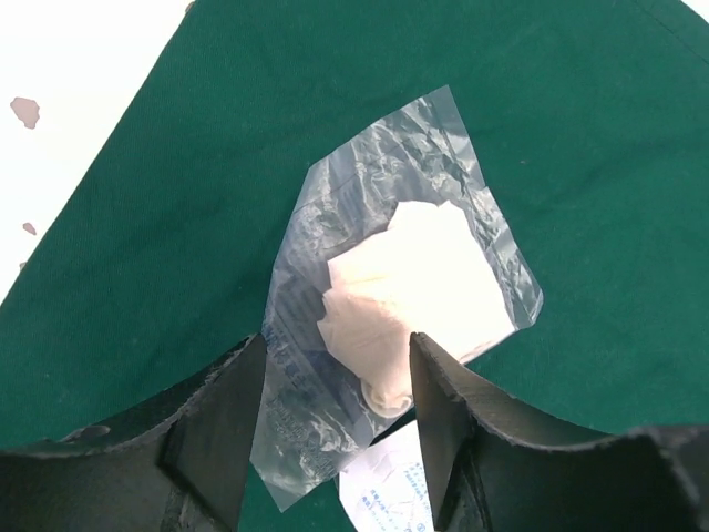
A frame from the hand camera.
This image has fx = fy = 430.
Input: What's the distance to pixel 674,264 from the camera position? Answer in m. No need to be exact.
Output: Roughly 0.19 meters.
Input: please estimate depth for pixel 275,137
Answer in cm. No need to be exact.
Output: About 16 centimeters from the camera.
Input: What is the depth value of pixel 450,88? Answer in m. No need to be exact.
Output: About 0.17 meters from the camera.
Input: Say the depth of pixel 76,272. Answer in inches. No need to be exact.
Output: 6 inches.
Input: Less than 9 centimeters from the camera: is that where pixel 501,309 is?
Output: no
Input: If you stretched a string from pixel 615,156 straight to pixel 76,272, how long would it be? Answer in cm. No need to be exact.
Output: Roughly 22 centimeters in a straight line.
